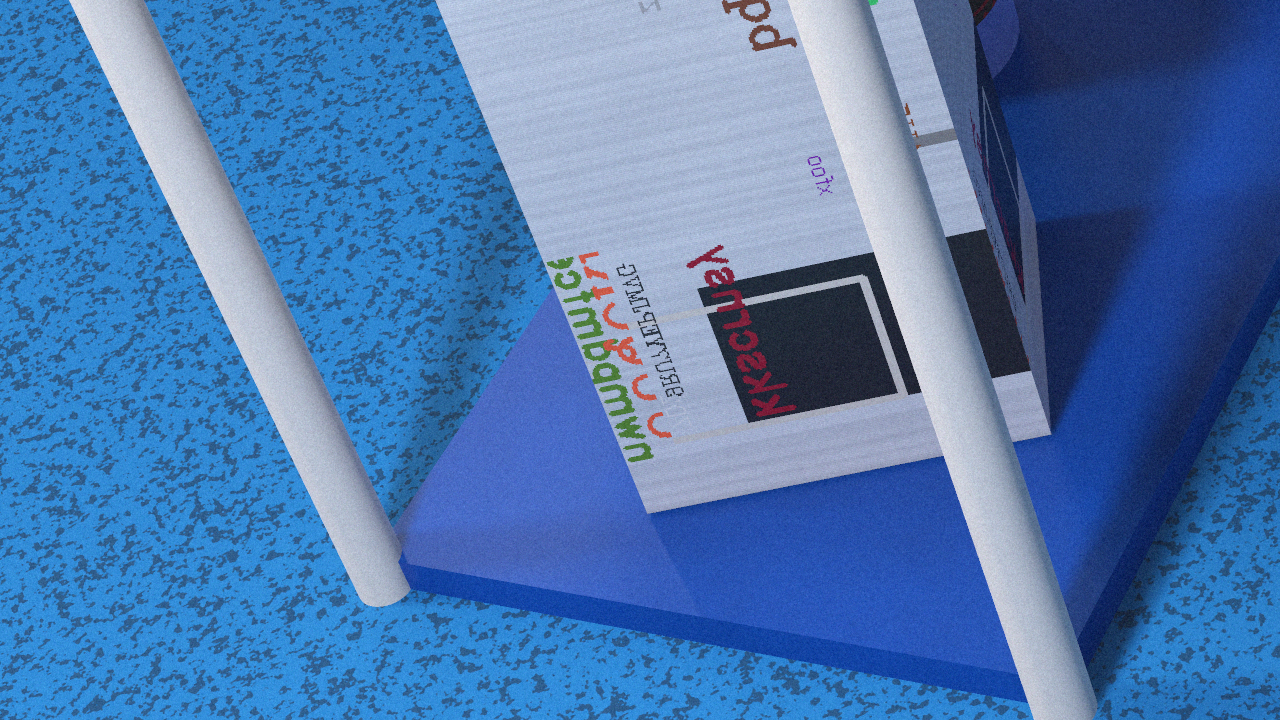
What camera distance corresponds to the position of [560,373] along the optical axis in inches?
34.44

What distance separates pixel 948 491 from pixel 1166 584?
0.049 metres

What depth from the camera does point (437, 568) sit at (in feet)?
2.764

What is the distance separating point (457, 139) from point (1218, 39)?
177mm

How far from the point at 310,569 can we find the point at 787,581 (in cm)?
11.0

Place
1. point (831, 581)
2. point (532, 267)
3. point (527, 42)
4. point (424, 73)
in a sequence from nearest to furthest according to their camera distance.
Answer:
1. point (527, 42)
2. point (831, 581)
3. point (532, 267)
4. point (424, 73)

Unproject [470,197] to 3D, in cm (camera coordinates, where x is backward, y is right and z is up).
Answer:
(-94.0, -3.8, 3.6)

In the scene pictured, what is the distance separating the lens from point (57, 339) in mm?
946

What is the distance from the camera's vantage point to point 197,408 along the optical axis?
91.4 cm

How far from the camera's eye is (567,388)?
0.871 metres

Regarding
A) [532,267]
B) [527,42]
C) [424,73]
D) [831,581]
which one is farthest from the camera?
[424,73]

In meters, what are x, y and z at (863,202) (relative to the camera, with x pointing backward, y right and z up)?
(-0.690, 0.037, 0.026)

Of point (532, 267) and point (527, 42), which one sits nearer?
point (527, 42)

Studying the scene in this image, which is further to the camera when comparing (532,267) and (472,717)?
(532,267)

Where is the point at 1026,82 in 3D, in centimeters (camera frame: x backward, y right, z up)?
(-89.9, 8.3, 5.9)

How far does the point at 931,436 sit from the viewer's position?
81.9 cm

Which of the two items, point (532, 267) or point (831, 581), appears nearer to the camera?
point (831, 581)

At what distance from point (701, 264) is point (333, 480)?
91 mm

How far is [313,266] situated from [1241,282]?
8.58 inches

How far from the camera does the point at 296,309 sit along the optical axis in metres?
0.929

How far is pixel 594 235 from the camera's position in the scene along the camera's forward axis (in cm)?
78.6

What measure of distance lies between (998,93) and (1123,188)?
46mm

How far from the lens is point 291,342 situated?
0.807 m
